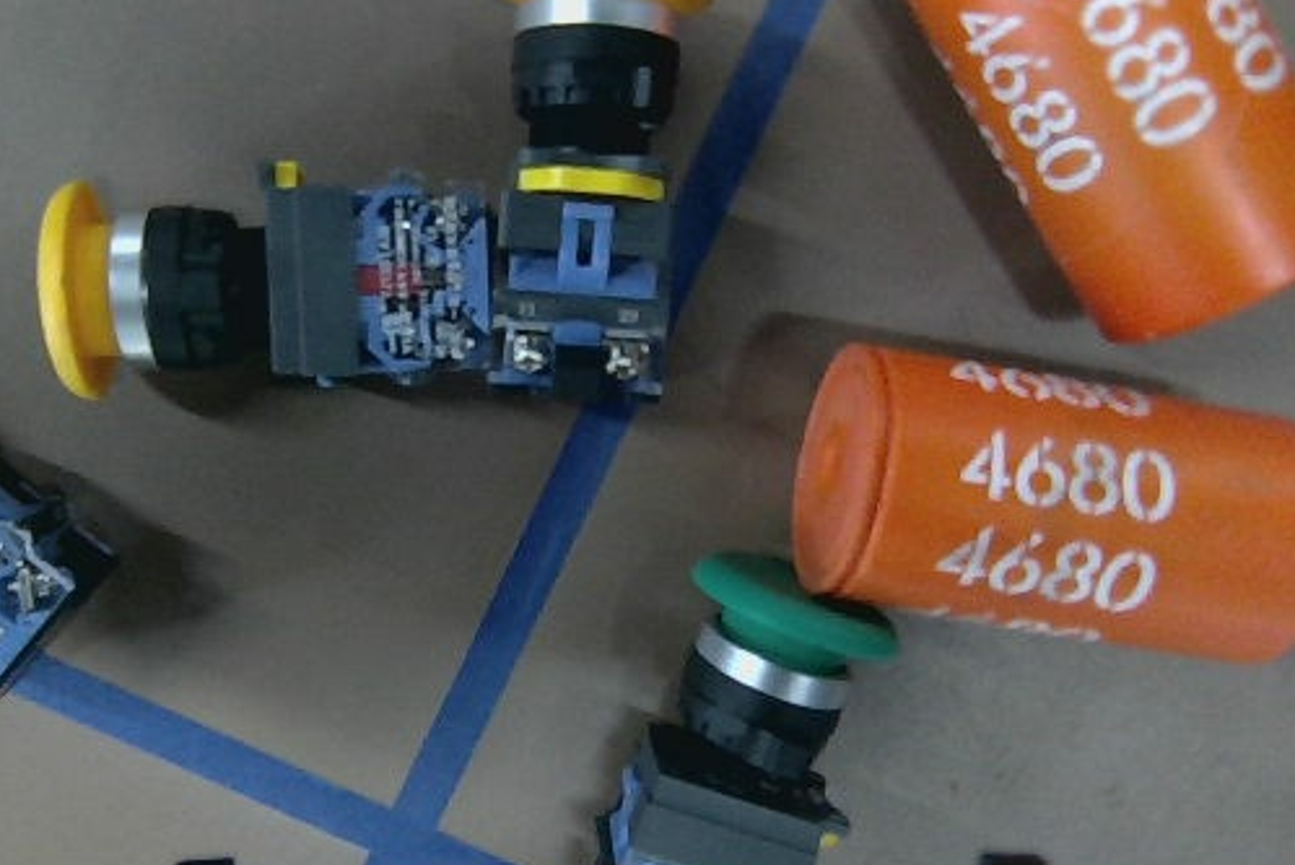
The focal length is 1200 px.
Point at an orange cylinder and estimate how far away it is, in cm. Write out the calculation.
Pixel: (1047, 502)
Opposite edges: (1050, 631), (1091, 382)
Apparent size = √((1091 - 1050)² + (631 - 382)²) = 252 px
Real size ≈ 4.3 cm
Depth = focal length · real size / apparent size = 1200 · 4.3 / 252 = 20.5 cm
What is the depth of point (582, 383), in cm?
20.1
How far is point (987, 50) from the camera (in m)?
0.199
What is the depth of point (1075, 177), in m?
0.199
